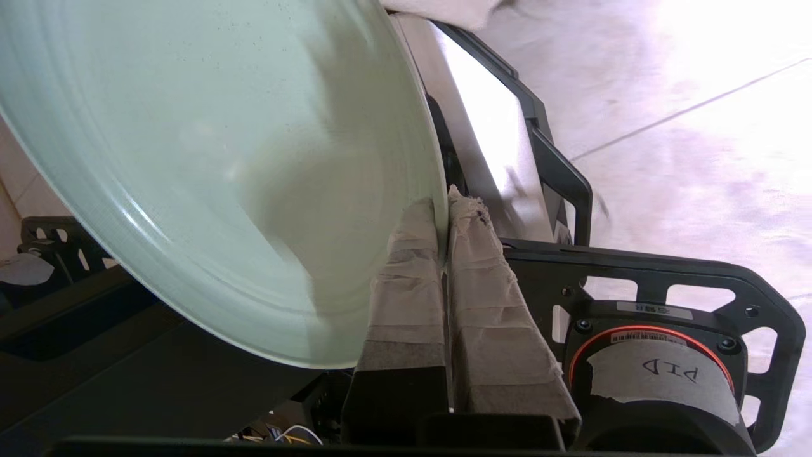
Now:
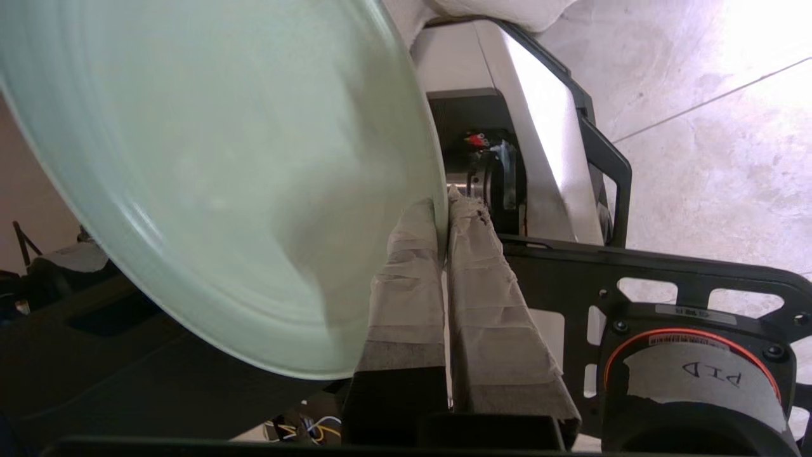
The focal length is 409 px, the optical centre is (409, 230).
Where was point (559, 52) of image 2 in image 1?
[512, 48]
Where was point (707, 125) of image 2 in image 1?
[678, 133]
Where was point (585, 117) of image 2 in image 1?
[536, 128]
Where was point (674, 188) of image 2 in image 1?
[642, 202]
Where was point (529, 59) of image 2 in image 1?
[467, 61]
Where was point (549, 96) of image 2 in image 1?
[493, 103]
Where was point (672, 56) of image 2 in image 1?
[639, 53]
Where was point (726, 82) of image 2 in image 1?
[699, 83]
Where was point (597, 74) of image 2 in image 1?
[555, 73]
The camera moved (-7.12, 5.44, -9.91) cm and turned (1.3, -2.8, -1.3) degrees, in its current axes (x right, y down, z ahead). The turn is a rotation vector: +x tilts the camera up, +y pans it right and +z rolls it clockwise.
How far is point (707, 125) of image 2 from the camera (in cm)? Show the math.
In image 1: (678, 133)
Lens distortion: small
Corrected for the turn = (678, 133) rotated by (-1.3, 2.8, 1.3) degrees = (708, 146)
Parallax in y = 146 − 125 = 21 px
Pixels from centre = 146 − 230 = -84 px
Depth = (focal length × move down − pixels from centre × move ahead) ÷ parallax = (409 × 5.44 − (-84) × (-9.91)) ÷ 21 = (2224.96 − 832.44) ÷ 21 = 1392.52 ÷ 21 = 66.3 cm
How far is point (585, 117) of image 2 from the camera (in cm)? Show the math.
In image 1: (536, 128)
Lens distortion: small
Corrected for the turn = (536, 128) rotated by (-1.3, 2.8, 1.3) degrees = (560, 139)
Parallax in x = 560 − 585 = -25 px
Pixels from centre = 560 − 409 = 151 px
Depth = (focal length × move right − pixels from centre × move ahead) ÷ parallax = (409 × (-7.12) − 151 × (-9.91)) ÷ (-25) = (-2912.08 − (-1496.41)) ÷ (-25) = -1415.67 ÷ (-25) = 56.6 cm
